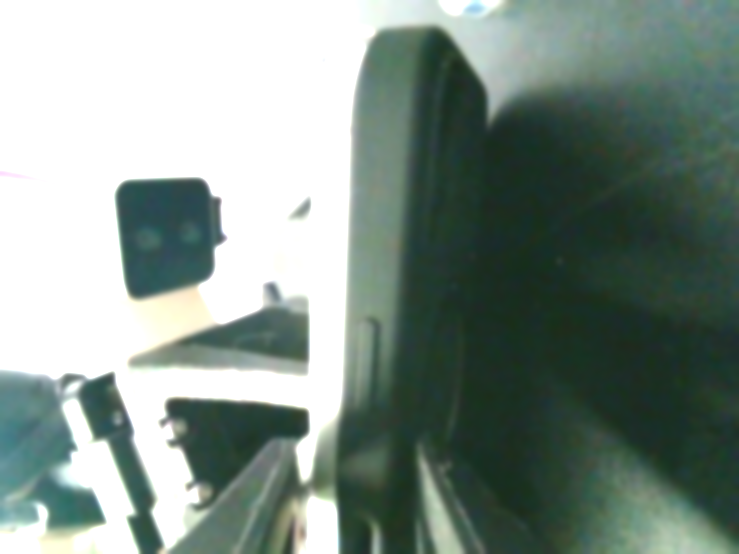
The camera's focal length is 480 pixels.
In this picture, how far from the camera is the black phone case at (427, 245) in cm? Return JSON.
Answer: {"estimate_cm": 8.1}
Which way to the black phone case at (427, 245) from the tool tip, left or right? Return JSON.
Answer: {"estimate": "right"}
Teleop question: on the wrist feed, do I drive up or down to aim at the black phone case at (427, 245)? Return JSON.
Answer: {"estimate": "up"}
